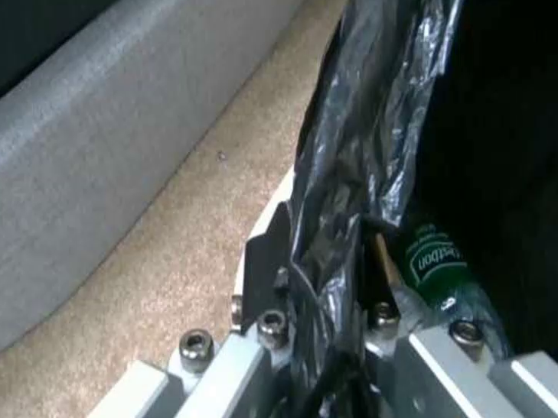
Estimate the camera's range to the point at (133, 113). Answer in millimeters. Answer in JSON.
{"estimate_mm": 392}
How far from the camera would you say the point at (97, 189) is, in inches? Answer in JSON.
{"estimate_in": 15.3}
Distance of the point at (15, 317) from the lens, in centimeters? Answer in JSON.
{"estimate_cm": 37.3}
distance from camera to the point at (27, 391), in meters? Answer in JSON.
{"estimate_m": 0.366}
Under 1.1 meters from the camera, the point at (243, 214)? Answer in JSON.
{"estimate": true}
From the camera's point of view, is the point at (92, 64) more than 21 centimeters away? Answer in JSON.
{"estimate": true}
